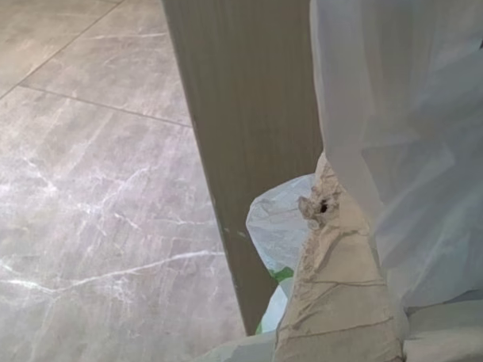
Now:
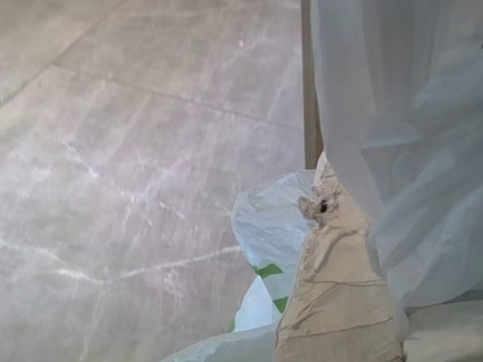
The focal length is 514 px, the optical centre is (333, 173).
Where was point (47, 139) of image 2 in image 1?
[9, 156]
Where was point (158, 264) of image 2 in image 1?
[109, 273]
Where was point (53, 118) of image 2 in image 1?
[16, 136]
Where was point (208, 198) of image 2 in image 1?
[162, 208]
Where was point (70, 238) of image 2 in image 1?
[25, 249]
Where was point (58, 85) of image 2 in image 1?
[23, 105]
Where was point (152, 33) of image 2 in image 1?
[118, 54]
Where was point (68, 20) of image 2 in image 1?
[38, 44]
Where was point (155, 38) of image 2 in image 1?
[121, 58]
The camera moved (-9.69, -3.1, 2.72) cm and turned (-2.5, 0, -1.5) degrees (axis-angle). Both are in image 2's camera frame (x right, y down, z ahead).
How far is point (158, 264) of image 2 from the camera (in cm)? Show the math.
Same point in image 1: (109, 273)
Lens distortion: small
Corrected for the turn = (109, 273) rotated by (2.5, 0, 1.5) degrees = (108, 244)
Shift in x = 108 - 158 = -50 px
Pixels from centre = 108 - 333 = -225 px
Depth = (focal length * move right - pixels from centre * move ahead) / shift = (514 * (-9.69) - (-225) * 2.72) / (-50) = (-4980.66 - (-612)) / (-50) = -4368.66 / (-50) = 87.4 cm
